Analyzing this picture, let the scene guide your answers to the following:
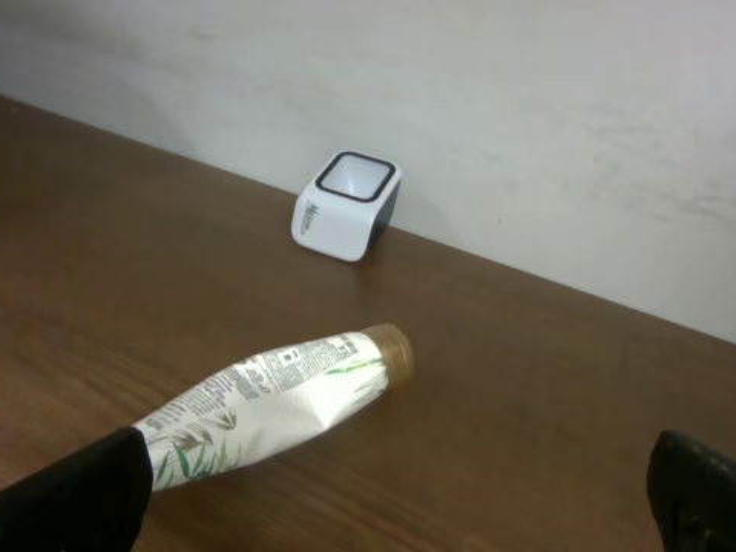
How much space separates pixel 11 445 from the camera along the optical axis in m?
0.286

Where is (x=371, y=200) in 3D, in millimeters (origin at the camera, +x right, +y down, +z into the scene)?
(5, -84, 549)

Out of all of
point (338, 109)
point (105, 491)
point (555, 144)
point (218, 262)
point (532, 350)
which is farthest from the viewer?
point (338, 109)

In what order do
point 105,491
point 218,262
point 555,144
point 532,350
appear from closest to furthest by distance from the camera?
point 105,491, point 532,350, point 218,262, point 555,144

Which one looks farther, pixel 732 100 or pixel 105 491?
pixel 732 100

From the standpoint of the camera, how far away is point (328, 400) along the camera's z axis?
314mm

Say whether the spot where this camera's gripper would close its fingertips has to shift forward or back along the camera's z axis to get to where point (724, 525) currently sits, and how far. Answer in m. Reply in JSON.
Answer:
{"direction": "back", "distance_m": 0.024}

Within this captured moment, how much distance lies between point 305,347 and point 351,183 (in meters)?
0.281

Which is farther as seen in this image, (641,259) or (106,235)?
(641,259)

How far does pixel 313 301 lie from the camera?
1.551ft

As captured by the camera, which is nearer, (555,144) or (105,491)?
(105,491)

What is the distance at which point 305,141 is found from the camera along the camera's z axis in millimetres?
675

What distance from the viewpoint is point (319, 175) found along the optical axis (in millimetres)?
575

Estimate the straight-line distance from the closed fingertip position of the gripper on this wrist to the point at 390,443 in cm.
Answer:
25.1

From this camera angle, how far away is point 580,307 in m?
0.564

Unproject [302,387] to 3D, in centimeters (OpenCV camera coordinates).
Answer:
(-4.0, 6.9, 31.1)

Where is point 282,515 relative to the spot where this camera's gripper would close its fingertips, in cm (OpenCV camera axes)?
(-5.1, 9.7, 18.0)

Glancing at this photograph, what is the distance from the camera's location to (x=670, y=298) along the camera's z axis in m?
0.566

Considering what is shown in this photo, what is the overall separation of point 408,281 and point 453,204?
0.475 feet

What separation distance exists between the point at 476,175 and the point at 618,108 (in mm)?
170

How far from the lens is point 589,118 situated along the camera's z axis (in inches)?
20.73

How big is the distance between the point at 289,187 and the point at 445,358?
390mm

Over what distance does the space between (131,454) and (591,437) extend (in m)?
0.365

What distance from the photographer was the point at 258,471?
29.7cm

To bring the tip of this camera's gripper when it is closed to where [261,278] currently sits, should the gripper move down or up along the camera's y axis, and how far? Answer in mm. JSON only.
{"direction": "up", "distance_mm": 32}

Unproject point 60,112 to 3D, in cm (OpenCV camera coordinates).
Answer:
(-50.3, -26.8, 83.3)

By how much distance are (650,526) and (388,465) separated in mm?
173
